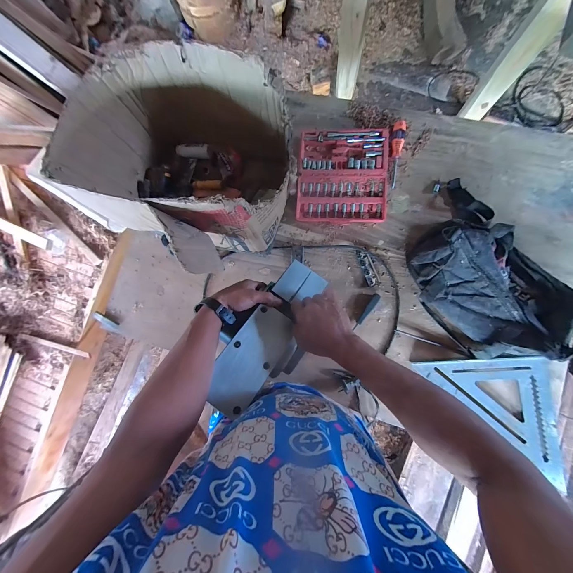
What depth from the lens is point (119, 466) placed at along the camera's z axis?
0.861ft

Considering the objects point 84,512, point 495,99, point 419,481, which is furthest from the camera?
point 495,99

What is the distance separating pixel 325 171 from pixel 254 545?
28.00 inches

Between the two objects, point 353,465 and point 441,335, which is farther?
point 441,335

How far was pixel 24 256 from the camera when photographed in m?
1.108

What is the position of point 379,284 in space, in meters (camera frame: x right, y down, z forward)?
(0.246, -0.005, 0.639)

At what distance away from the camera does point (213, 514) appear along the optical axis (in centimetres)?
20.7

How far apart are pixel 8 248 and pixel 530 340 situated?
6.282 feet

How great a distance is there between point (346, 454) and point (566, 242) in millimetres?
752

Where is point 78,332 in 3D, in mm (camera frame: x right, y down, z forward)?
(-926, 205, 1074)

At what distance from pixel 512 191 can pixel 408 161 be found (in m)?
0.274

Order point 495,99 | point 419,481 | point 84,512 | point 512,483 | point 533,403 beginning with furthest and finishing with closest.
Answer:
point 495,99, point 419,481, point 533,403, point 512,483, point 84,512

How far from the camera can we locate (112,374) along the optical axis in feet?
4.950

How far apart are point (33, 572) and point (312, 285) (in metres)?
0.507

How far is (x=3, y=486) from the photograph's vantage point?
1.017m

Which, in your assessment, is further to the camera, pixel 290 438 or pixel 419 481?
pixel 419 481

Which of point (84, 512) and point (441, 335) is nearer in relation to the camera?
point (84, 512)

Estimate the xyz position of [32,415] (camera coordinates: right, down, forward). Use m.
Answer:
(-1.108, 0.564, 1.055)

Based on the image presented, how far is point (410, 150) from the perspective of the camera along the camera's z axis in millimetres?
663

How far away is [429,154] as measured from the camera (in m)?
0.659

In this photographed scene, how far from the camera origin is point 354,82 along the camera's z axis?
1357 mm

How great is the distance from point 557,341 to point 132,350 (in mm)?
1800

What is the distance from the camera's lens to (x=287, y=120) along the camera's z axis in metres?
0.522
